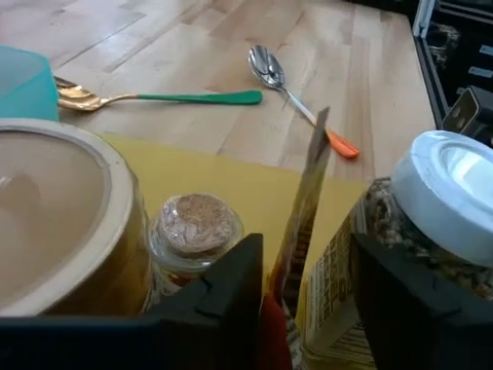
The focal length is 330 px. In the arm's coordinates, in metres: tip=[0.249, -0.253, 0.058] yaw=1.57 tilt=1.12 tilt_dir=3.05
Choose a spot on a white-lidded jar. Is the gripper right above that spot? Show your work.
White-lidded jar: at (460, 222)
Spot straight below the gripper: (269, 332)
Offset right in the picture ≈ 0.028 m
Offset up in the picture ≈ -0.013 m (measured parallel to the ground, though from here the point appears above the landing spot)
Picture right, in the arm's axes = (cos(yaw), sin(yaw)) = (cos(1.57), sin(1.57)) = (0.001, 1.000)
Picture up, in the arm's axes = (-sin(yaw), cos(yaw)) = (-1.000, 0.001)
Move = offset right × picture right + offset up × picture up = 0.028 × (0.001, 1.000) + (-0.013) × (-1.000, 0.001) = (0.013, 0.028) m
Goal = tip + move = (0.249, -0.253) + (0.013, 0.028) = (0.262, -0.225) m
Distance to move = √(0.013² + 0.028²) = 0.031 m
Lined up (within 0.02 m)? 0.031 ≥ 0.02, so no
